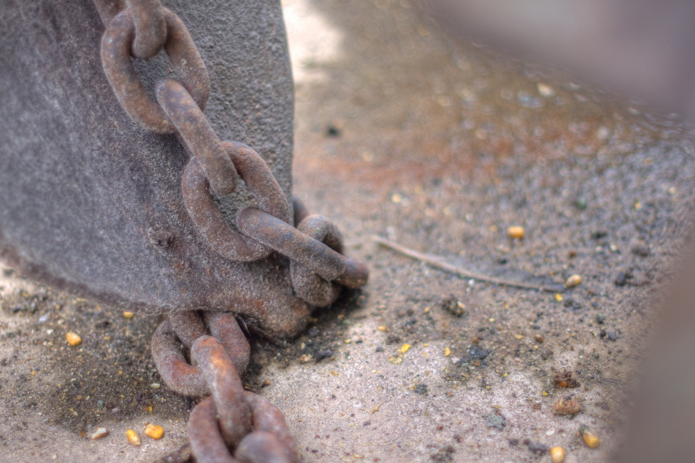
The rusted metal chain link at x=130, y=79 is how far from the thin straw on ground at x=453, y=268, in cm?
21.7 cm
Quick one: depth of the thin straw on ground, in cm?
39.7 cm
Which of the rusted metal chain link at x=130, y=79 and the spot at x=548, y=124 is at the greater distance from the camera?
the spot at x=548, y=124
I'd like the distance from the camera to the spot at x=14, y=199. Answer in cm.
25.8 cm
